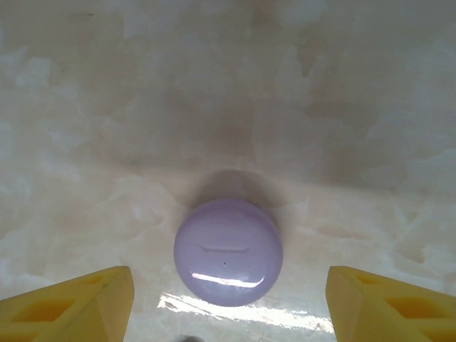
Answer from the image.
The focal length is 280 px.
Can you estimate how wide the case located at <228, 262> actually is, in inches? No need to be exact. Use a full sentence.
From the image, the width of the case located at <228, 262> is estimated at 2 inches.
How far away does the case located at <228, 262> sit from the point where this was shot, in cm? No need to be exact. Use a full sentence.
The distance between the lens and the case located at <228, 262> is 12 centimeters.
